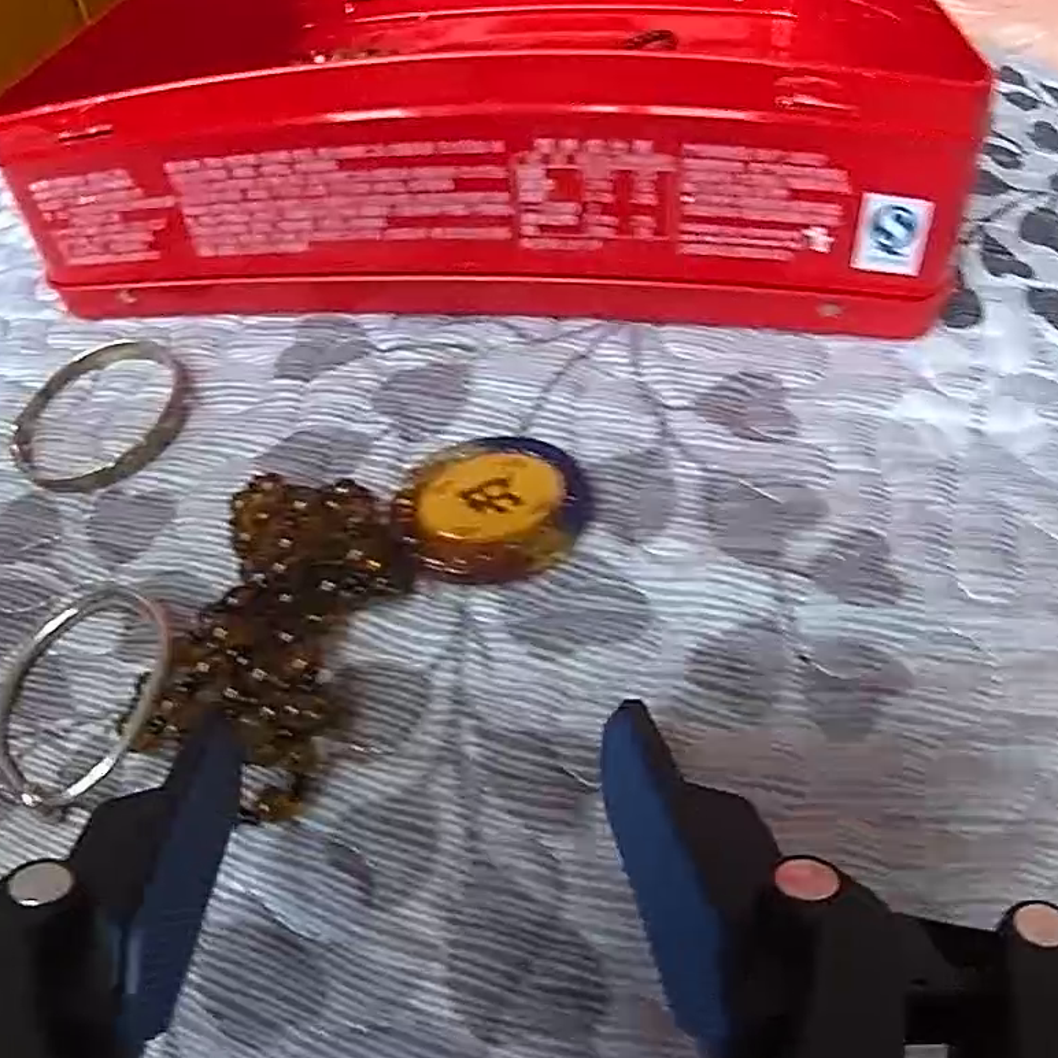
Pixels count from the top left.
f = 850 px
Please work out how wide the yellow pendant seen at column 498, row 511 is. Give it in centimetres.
3.7 centimetres.
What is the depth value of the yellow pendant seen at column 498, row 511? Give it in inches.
6.1 inches.
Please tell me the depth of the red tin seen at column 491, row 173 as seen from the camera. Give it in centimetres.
16.8 centimetres.
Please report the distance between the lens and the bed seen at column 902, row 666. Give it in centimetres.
12.9 centimetres.
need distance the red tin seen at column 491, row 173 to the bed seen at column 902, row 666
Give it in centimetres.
12.7 centimetres.
